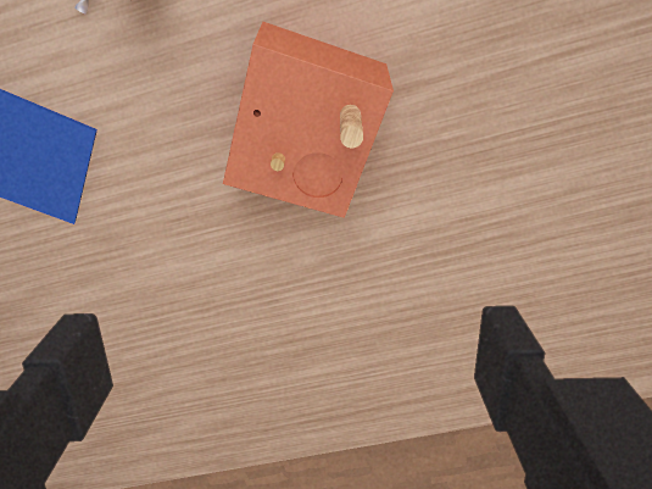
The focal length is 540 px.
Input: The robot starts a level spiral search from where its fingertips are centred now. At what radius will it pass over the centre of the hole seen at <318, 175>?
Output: 7.3 cm
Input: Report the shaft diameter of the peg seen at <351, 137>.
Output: 1.4 cm
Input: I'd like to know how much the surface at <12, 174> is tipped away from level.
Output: 0 degrees
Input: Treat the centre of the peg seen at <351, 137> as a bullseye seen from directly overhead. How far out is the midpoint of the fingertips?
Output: 3.6 cm
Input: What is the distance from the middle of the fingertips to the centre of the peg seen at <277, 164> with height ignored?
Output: 6.6 cm
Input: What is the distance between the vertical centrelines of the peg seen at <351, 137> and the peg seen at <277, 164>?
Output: 5.8 cm
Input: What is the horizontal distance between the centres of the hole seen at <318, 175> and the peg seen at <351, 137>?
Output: 4.9 cm
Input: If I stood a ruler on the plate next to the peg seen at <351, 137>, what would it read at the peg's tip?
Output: 3.6 cm
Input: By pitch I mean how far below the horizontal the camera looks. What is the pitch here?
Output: 56 degrees
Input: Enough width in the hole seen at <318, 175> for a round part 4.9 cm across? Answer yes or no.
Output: no
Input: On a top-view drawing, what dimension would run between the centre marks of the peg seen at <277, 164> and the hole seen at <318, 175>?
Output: 3.0 cm
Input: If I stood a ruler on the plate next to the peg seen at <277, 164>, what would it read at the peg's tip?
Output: 1.0 cm
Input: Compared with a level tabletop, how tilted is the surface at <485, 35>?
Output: 0 degrees
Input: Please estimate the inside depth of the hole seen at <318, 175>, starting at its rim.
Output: 0.3 cm
